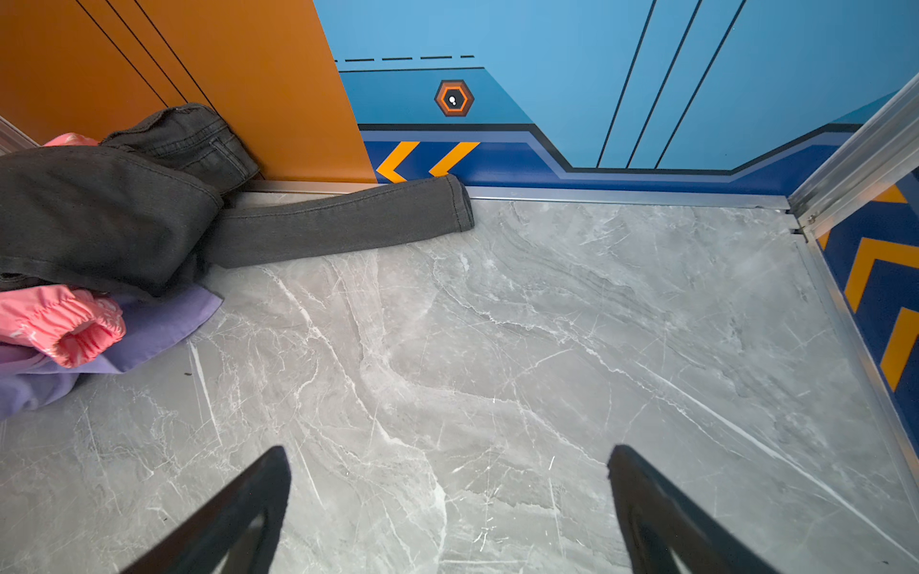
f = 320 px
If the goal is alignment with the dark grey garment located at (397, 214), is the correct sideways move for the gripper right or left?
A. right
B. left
B. left
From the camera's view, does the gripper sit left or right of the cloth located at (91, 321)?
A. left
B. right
B. right
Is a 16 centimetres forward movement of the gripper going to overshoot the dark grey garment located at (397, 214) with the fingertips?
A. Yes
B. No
B. No
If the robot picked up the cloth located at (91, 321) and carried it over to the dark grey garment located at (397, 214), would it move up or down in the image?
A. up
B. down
A. up
